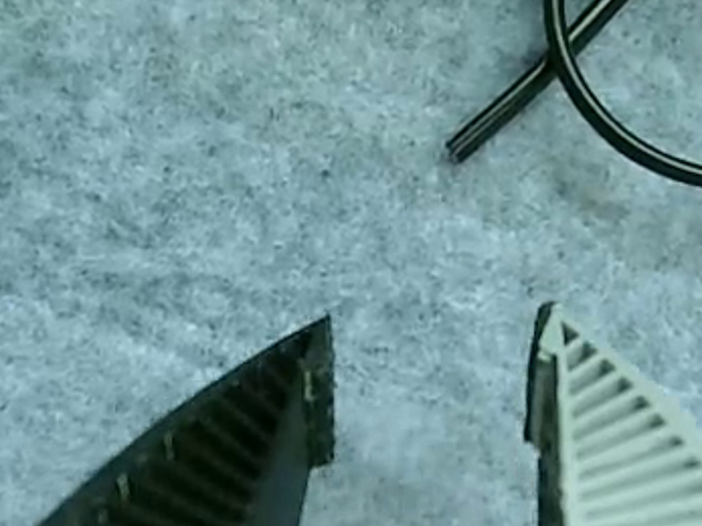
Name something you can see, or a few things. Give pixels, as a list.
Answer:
- looped black cable (561, 57)

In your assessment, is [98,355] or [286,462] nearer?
[286,462]

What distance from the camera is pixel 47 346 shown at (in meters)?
0.144

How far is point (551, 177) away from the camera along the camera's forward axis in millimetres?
150

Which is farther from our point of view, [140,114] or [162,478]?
[140,114]

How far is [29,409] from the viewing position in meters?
0.143

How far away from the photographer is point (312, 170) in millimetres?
147

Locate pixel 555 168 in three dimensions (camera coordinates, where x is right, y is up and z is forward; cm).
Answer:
(3.4, 1.6, 15.0)

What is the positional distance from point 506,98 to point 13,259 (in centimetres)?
8.1

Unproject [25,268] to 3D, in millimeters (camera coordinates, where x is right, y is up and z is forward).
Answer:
(-50, -1, 143)

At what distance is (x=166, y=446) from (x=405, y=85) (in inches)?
2.94

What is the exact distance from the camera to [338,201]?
5.80 inches

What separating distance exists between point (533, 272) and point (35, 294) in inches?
3.11

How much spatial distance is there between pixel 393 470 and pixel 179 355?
0.039 meters

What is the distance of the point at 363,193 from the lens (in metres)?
0.148

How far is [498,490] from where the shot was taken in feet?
0.489

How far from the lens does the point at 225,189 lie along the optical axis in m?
0.146
